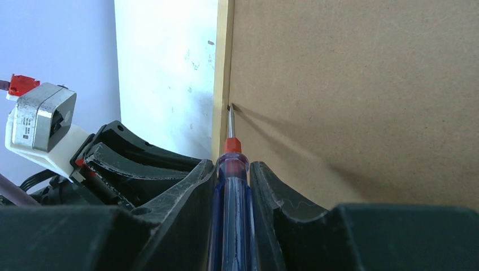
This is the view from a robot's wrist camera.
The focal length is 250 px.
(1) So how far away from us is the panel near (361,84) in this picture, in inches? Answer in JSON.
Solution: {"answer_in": 5.2}
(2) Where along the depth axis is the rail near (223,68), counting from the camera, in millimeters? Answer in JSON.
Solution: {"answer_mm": 223}
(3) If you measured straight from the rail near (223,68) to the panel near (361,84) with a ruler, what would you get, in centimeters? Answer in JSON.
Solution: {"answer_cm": 12.6}
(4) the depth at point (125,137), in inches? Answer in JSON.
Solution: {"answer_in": 9.6}
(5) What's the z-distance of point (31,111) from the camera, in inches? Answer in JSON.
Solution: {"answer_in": 6.9}
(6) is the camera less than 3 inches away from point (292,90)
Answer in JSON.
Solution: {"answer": false}
